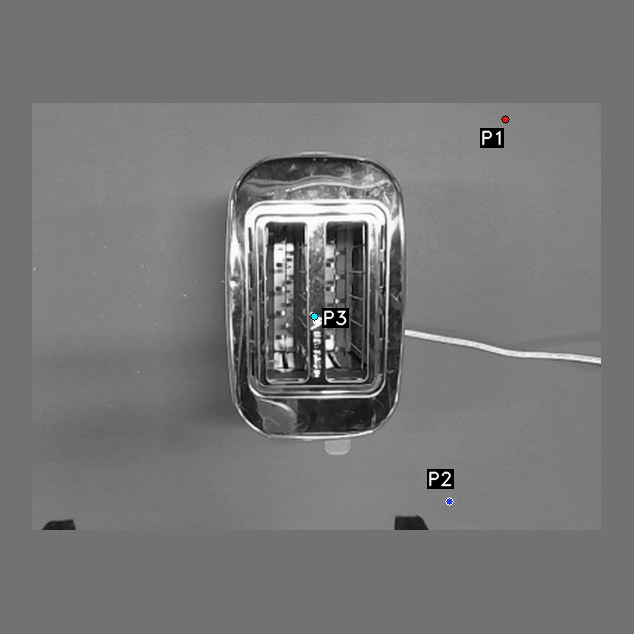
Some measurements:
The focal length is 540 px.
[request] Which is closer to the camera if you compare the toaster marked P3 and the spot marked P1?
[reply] toaster marked P3
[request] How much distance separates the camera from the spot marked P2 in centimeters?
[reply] 68.8
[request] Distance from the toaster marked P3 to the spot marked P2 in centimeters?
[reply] 36.0
